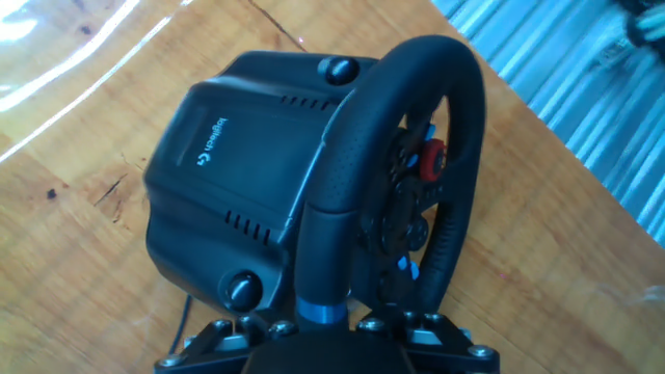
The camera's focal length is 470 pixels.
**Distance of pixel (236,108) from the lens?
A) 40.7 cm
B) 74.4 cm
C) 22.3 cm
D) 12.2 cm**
A) 40.7 cm

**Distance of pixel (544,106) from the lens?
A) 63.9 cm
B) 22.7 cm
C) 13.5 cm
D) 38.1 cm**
A) 63.9 cm

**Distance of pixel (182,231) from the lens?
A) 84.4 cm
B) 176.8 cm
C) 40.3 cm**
C) 40.3 cm

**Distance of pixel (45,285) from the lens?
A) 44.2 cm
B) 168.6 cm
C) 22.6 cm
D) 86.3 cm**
A) 44.2 cm

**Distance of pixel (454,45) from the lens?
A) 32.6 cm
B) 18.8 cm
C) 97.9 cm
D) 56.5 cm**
A) 32.6 cm

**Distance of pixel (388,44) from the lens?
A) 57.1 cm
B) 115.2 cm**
A) 57.1 cm

